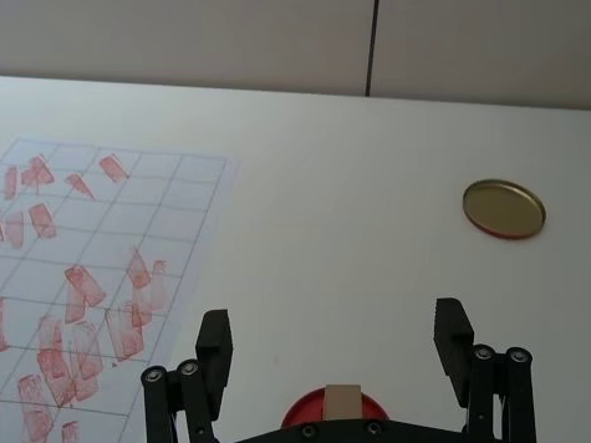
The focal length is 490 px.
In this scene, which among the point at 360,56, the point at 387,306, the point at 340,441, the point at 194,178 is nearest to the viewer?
the point at 340,441

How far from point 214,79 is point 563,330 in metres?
0.406

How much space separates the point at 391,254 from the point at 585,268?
0.499 ft

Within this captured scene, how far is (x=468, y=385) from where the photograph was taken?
0.150 m

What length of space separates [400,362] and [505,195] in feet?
0.600

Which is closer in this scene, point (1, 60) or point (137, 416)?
point (137, 416)

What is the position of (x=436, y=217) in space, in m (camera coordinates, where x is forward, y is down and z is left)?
(0.400, -0.004, -0.117)

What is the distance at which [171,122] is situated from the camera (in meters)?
0.481

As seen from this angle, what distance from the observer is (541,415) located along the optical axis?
0.967 feet

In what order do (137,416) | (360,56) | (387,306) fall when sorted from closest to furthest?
1. (137,416)
2. (387,306)
3. (360,56)

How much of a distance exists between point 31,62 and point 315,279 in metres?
0.405

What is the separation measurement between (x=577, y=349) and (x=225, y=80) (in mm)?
411

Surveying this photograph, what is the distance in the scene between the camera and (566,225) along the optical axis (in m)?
0.395

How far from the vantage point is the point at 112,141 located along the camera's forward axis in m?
0.461

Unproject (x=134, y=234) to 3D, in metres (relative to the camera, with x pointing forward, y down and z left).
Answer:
(0.387, 0.010, 0.124)

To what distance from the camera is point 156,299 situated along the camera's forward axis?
34.9cm

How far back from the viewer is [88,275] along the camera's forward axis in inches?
14.22

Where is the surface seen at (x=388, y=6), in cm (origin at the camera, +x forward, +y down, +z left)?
(45.8, -20.8, -9.0)

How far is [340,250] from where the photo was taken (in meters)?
0.379

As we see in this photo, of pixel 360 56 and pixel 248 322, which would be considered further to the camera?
pixel 360 56

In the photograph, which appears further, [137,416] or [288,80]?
[288,80]

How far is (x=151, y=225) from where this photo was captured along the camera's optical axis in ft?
1.288

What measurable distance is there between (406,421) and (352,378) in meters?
0.041
